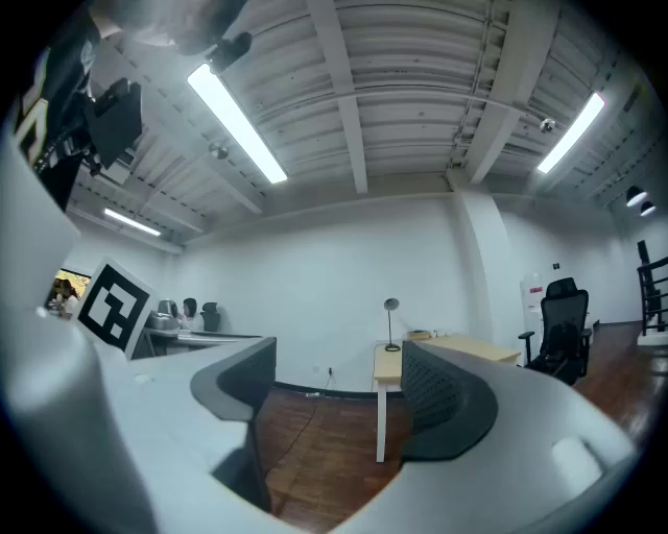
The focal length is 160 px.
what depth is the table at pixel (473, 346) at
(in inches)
36.7 in.
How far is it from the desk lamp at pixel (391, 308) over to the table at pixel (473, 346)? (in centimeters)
76.7 cm.
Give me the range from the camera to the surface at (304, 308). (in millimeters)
2015 mm.
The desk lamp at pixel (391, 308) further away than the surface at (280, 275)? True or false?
False.
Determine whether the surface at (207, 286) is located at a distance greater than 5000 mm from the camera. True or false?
False.
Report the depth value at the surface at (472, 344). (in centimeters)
97.9 cm.
